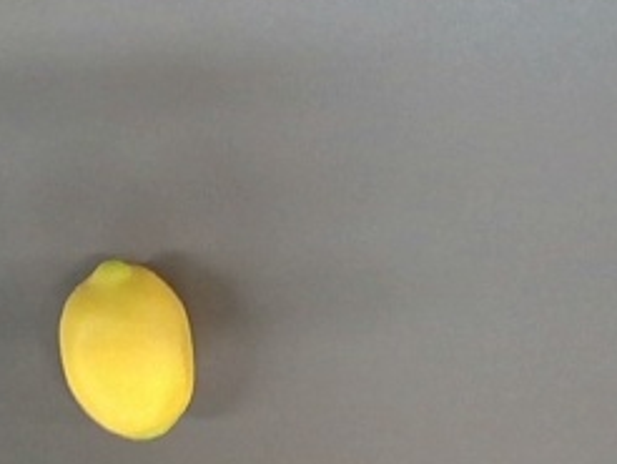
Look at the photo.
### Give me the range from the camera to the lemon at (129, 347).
45.4cm

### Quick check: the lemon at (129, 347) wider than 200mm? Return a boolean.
false

